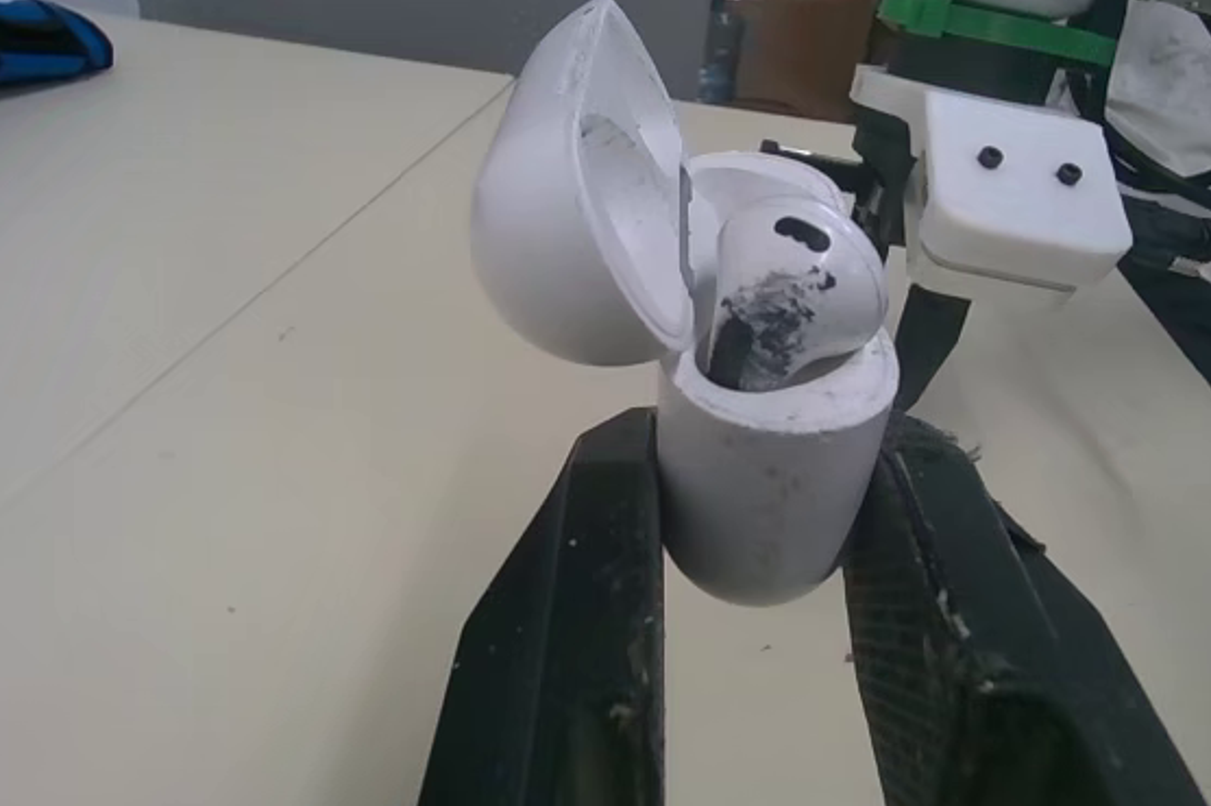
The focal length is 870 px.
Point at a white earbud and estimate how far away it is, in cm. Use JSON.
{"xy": [802, 288], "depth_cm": 6.7}
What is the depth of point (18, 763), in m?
0.17
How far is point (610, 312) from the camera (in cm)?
6.1
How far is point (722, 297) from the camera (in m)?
0.07
